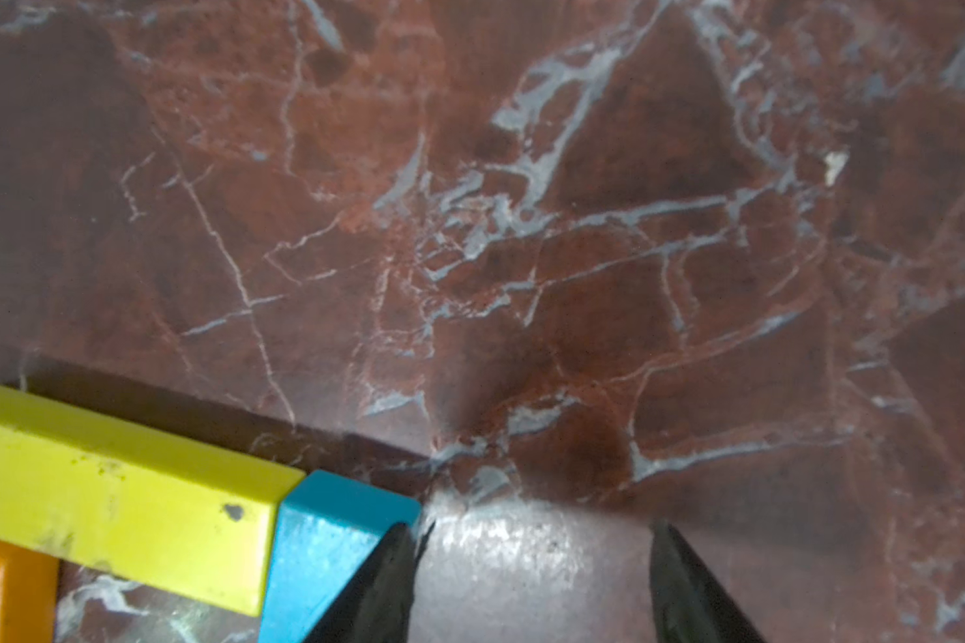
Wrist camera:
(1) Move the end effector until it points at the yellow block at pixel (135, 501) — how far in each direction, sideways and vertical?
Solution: 0.092 m left, 0.001 m up
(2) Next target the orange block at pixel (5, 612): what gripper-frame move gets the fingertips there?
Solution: 0.133 m left, 0.031 m down, 0.002 m forward
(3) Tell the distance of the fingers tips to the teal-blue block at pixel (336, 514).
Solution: 0.044 m
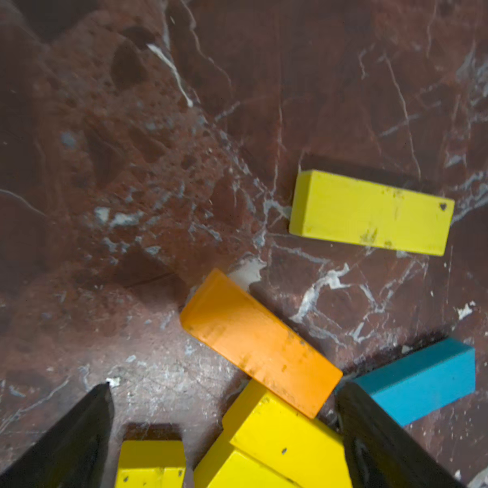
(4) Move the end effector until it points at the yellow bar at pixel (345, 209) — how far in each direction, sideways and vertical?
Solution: 0.057 m right, 0.043 m up
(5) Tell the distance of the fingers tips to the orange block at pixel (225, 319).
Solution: 0.034 m
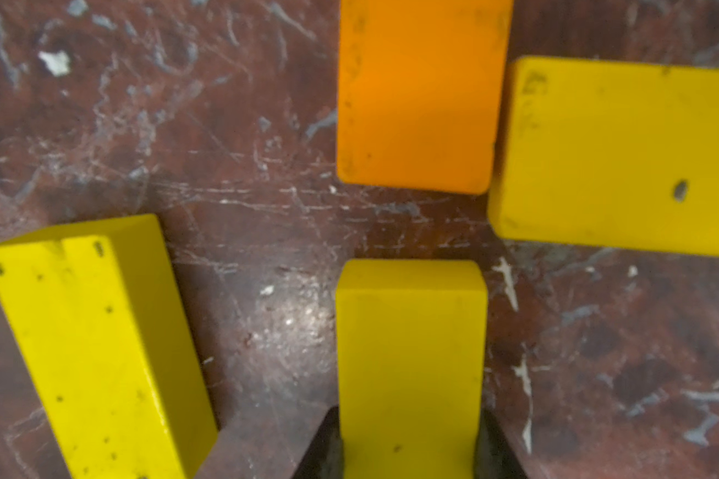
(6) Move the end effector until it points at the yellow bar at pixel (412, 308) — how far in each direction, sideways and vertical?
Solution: 0.001 m right, 0.039 m up
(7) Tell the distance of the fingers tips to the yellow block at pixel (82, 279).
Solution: 0.079 m
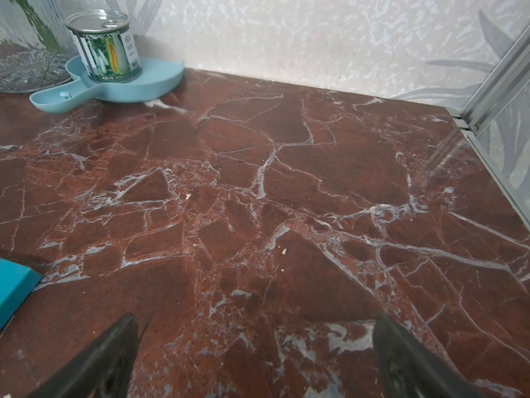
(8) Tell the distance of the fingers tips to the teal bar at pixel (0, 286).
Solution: 0.176 m
